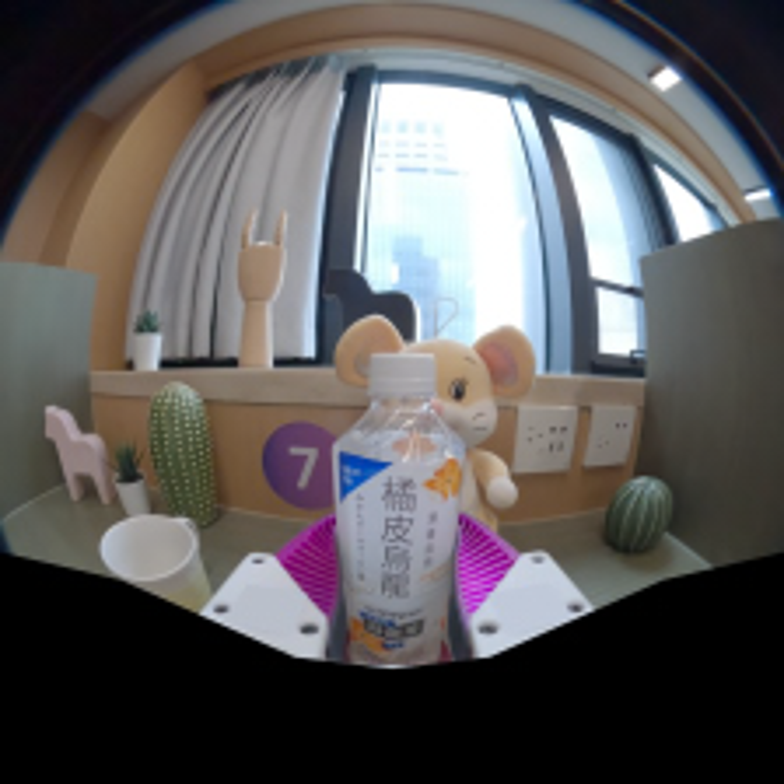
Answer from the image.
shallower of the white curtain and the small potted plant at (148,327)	The small potted plant.
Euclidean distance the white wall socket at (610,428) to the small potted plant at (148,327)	728 mm.
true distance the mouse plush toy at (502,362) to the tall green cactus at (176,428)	355 mm.
